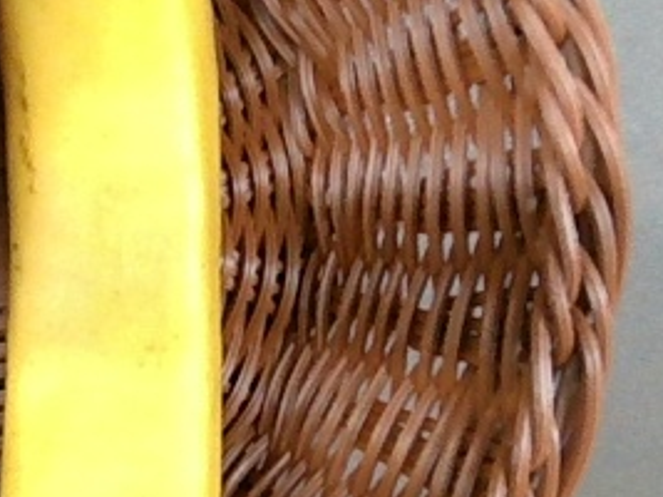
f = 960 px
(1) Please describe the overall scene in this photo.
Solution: A smooth yellow object that looks like a banana runs down the left side of the view. Beside it is a glossy brown woven basket with a braided rim and small gaps in the weave. A plain grey surface is visible along the right edge.
(2) Which is nearer to the camera, would you say: the banana at (105, 299) or pixel (644, 485)?
Solution: the banana at (105, 299)
(3) I'm trying to tell which is farther from the camera, pixel (194, 282) or pixel (386, 436).
Solution: pixel (386, 436)
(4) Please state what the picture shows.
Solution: The picture shows a close view of a yellow, banana-like object against a brown wicker basket, with a grey surface to the right.
(5) Which is the more faraway one, pixel (641, 13) or pixel (279, 311)?
Solution: pixel (641, 13)
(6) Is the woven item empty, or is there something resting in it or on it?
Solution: Something is resting there
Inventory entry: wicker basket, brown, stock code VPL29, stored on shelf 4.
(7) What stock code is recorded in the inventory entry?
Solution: VPL29
